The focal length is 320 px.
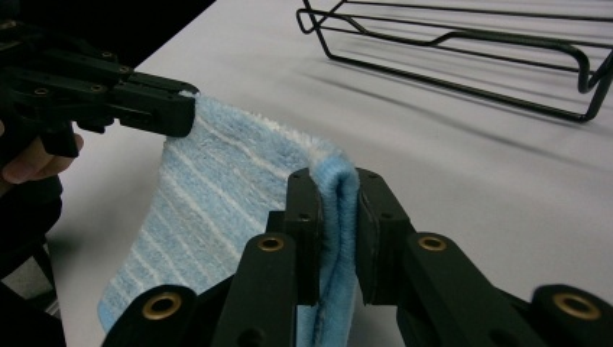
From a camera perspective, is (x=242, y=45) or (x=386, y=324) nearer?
(x=386, y=324)

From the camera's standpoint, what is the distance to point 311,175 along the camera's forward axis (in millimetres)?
102

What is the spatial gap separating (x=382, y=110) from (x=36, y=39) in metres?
0.21

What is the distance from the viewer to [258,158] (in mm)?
143

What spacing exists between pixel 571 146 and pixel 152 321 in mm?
196

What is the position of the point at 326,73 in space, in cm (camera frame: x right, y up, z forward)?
(1.8, 8.9, 28.0)

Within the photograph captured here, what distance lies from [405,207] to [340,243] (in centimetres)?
9.3

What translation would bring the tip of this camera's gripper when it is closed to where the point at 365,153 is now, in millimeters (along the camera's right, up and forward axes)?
(30, 19, 96)

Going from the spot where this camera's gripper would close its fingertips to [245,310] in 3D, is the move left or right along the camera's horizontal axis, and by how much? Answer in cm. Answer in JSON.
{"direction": "left", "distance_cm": 1.9}

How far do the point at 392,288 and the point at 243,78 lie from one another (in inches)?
11.78

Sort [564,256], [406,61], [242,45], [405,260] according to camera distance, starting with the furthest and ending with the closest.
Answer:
[242,45] > [406,61] > [564,256] > [405,260]

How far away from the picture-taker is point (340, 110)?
243 mm

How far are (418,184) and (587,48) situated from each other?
0.13 metres

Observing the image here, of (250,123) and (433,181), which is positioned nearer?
(250,123)

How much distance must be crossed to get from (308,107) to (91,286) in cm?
21.9

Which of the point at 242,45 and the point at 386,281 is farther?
the point at 242,45

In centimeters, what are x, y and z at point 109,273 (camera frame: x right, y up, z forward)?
(-15.1, -7.7, 23.9)

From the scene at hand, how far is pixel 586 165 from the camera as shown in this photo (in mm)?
150

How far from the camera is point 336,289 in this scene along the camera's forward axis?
0.296 feet

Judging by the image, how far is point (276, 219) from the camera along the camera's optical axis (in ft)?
0.29

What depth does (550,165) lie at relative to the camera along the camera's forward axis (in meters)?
0.16

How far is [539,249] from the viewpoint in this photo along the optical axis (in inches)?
5.39

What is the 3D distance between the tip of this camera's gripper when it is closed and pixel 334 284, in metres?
0.03

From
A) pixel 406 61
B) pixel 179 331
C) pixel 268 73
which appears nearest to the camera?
pixel 179 331

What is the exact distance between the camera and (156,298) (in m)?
0.06

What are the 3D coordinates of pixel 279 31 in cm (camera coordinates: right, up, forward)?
(-3.1, 16.6, 36.6)

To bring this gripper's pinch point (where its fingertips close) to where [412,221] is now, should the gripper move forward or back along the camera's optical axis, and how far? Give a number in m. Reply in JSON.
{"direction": "forward", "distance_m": 0.055}
